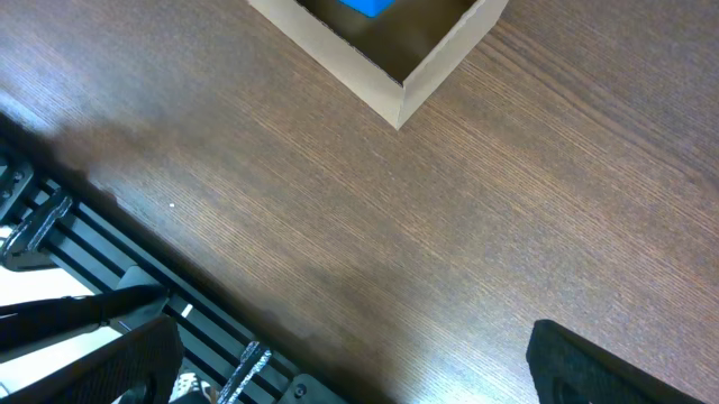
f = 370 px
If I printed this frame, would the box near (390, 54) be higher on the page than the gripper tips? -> Yes.
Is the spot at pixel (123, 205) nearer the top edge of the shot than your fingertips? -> Yes.
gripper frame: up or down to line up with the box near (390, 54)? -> Up.
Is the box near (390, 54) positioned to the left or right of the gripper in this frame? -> Right.
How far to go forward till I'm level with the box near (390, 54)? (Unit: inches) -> 11.5 inches.
